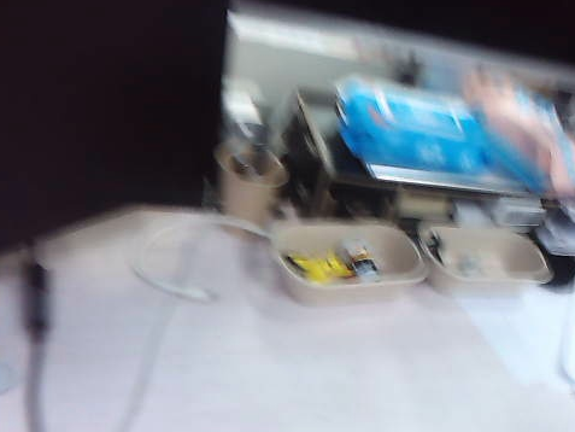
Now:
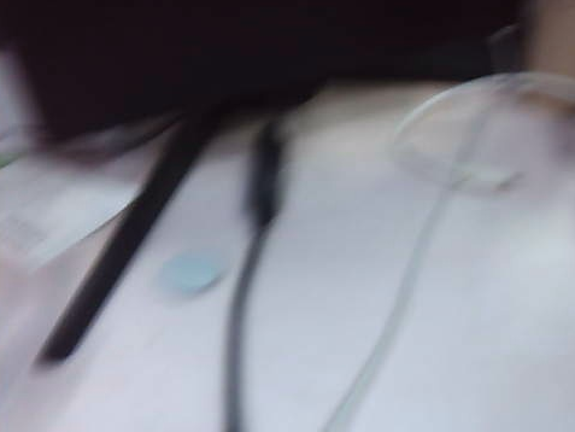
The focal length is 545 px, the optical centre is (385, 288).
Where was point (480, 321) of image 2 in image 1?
[188, 392]
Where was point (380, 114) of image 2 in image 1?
[120, 236]
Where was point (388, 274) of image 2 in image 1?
[132, 367]
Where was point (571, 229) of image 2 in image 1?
[245, 326]
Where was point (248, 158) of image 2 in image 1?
[19, 280]
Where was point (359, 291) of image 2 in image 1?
[113, 380]
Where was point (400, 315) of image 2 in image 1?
[140, 393]
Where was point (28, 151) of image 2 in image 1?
out of view
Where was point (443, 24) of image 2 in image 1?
[165, 181]
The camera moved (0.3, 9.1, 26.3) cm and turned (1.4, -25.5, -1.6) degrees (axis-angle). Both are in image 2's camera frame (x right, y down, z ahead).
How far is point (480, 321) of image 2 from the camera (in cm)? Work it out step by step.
In image 1: (188, 392)
Lens distortion: small
Without the rotation = (188, 392) rotated by (-1.4, 25.5, 1.6) degrees = (436, 398)
Disparity in y = 398 − 321 = 77 px
Pixels from centre = 398 − 288 = 110 px
Depth = (focal length × move down − pixels from centre × move ahead) / disparity = (545 × 9.1 − 110 × 26.3) / 77 = (4959.5 − 2893) / 77 = 2066.5 / 77 = 26.8 cm
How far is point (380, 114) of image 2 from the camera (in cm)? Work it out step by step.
In image 1: (120, 236)
Lens distortion: small
Without the rotation = (120, 236) rotated by (-1.4, 25.5, 1.6) degrees = (382, 251)
Disparity in y = 251 − 114 = 137 px
Pixels from centre = 251 − 288 = -37 px
Depth = (focal length × move down − pixels from centre × move ahead) / disparity = (545 × 9.1 − (-37) × 26.3) / 137 = (4959.5 − (-973.1)) / 137 = 5932.6 / 137 = 43.3 cm
